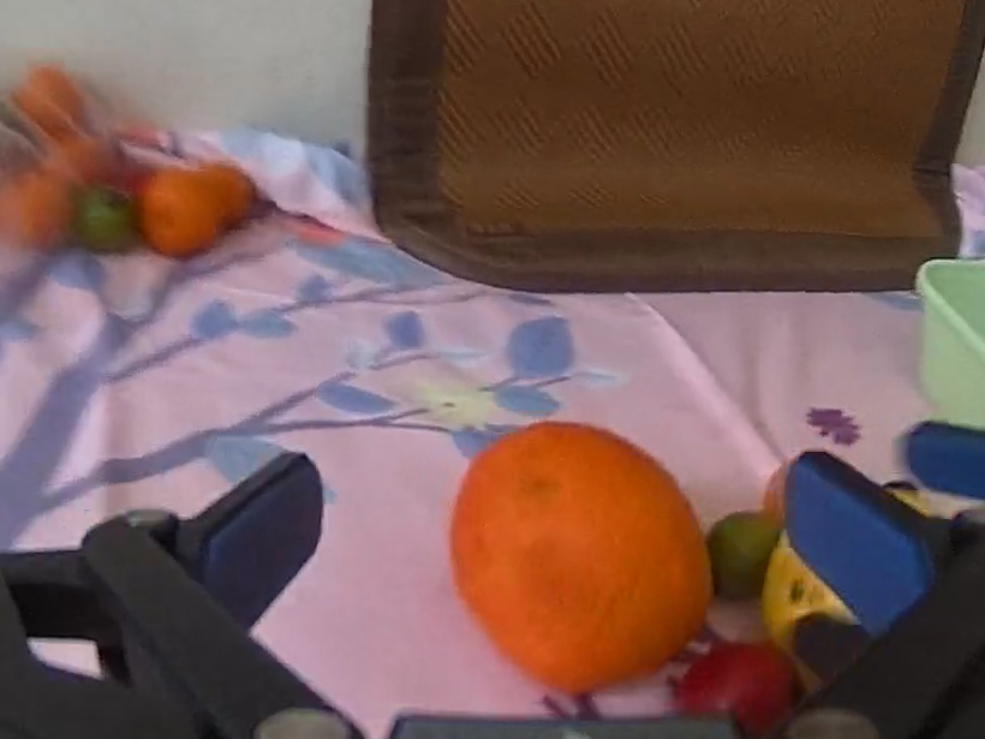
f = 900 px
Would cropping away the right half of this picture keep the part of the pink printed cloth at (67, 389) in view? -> yes
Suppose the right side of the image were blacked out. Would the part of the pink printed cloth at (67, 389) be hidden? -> no
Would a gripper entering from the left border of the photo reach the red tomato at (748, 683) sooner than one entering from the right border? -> no
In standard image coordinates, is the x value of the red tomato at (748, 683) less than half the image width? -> no
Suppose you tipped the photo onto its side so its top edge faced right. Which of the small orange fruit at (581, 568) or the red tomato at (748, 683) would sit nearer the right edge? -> the small orange fruit
